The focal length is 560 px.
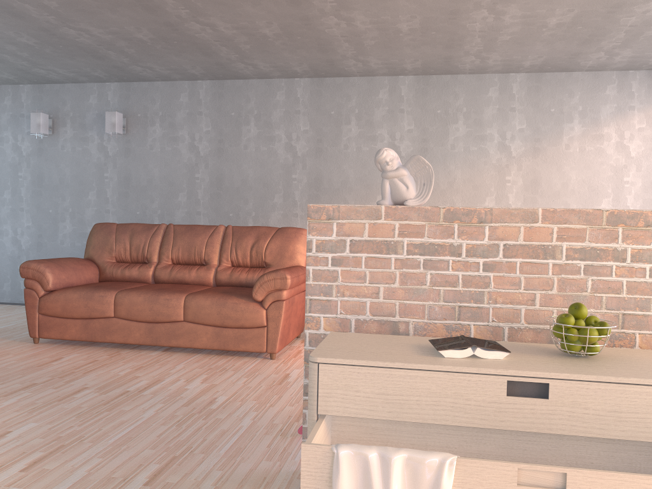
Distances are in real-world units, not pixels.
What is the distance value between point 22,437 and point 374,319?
1.72 metres

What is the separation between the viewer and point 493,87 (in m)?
5.41

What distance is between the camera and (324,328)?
2037mm

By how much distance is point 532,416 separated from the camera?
4.85 ft

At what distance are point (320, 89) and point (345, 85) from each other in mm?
254

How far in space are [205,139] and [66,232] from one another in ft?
6.27

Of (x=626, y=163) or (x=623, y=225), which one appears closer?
(x=623, y=225)

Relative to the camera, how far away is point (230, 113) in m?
5.88

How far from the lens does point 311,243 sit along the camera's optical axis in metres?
2.04

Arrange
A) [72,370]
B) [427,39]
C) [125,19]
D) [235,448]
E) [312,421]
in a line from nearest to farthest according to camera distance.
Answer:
1. [312,421]
2. [235,448]
3. [72,370]
4. [125,19]
5. [427,39]

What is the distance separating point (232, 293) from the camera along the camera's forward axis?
422 cm

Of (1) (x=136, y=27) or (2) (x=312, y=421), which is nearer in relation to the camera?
(2) (x=312, y=421)

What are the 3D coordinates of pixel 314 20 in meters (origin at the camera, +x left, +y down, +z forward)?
(0.08, -1.63, 4.10)

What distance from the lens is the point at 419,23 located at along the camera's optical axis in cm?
412

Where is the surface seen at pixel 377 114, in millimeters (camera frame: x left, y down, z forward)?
(-515, -1287, 5608)

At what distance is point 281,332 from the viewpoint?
408 centimetres

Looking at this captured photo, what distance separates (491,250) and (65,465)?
6.07ft

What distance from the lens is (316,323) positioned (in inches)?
80.4

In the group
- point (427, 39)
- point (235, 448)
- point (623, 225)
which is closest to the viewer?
point (623, 225)

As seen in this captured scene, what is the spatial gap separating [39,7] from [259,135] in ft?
7.67

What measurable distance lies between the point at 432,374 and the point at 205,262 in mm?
3594

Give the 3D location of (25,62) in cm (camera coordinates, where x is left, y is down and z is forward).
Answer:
(287, -174, 540)

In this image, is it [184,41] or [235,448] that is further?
[184,41]
